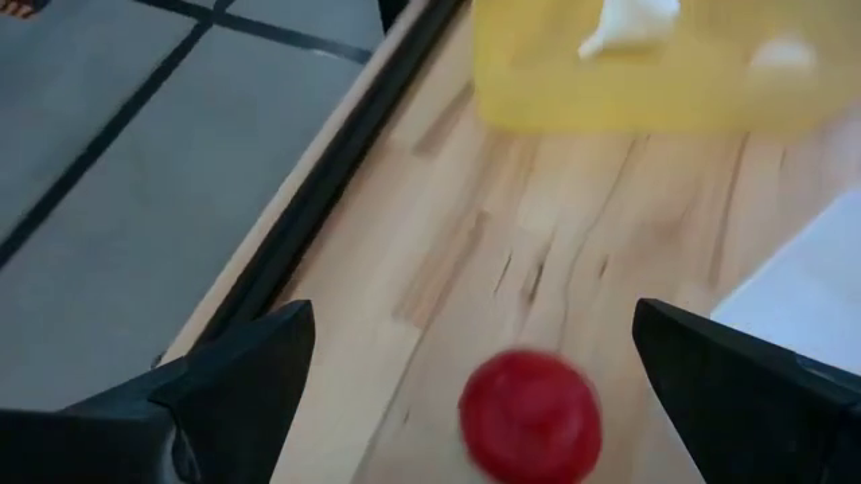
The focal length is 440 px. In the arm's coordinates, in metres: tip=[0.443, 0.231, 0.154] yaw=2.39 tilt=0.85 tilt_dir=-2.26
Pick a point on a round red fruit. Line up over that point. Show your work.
Round red fruit: at (529, 413)
Where the gripper would land: (474, 396)
Gap right in the image ≈ 0.024 m
Gap up in the image ≈ -0.009 m
Image right, in the arm's axes = (cos(yaw), sin(yaw)) = (cos(2.39), sin(2.39)) = (-0.731, 0.683)
Image up, in the arm's axes = (-sin(yaw), cos(yaw)) = (-0.683, -0.731)
Move = gap right · image right + gap up · image up = 0.024 · (-0.731, 0.683) + (-0.009) · (-0.683, -0.731) = (-0.011, 0.023) m
Goal = tip + move = (0.443, 0.231) + (-0.011, 0.023) = (0.432, 0.254) m
Length of the move = √((-0.011)² + 0.023²) = 0.025 m
Lined up before moving (within 0.02 m)? 0.025 ≥ 0.02, so no
